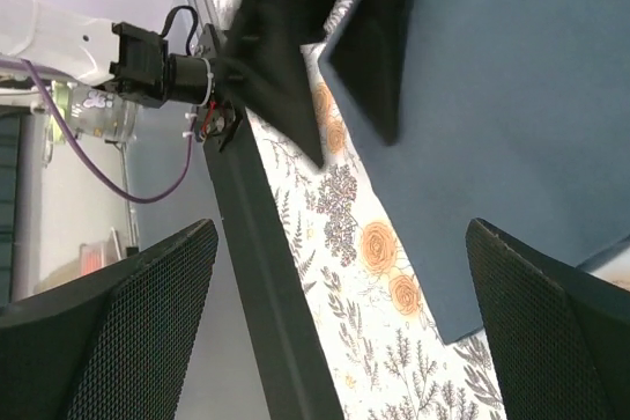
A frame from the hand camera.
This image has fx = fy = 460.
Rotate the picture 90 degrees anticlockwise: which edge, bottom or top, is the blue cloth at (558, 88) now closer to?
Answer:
Top.
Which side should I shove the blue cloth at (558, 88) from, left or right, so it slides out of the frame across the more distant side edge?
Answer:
Right.
